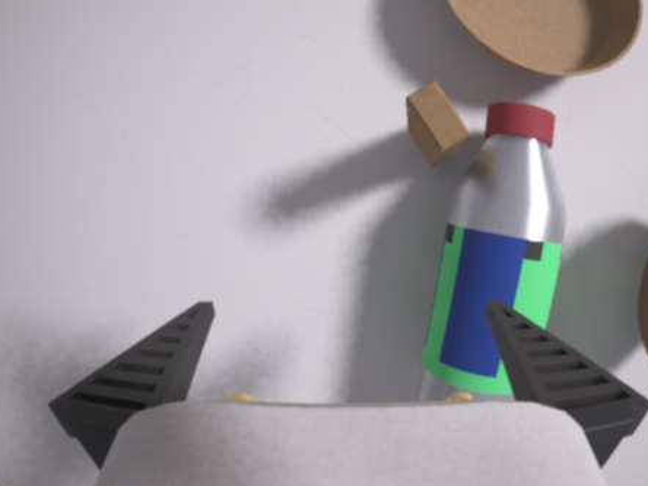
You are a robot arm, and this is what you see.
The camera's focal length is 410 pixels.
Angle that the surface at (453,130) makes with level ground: 1°
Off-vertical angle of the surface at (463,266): 44°
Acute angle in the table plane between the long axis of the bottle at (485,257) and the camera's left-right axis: 82°
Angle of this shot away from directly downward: 14°
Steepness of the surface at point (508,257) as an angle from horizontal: 7°
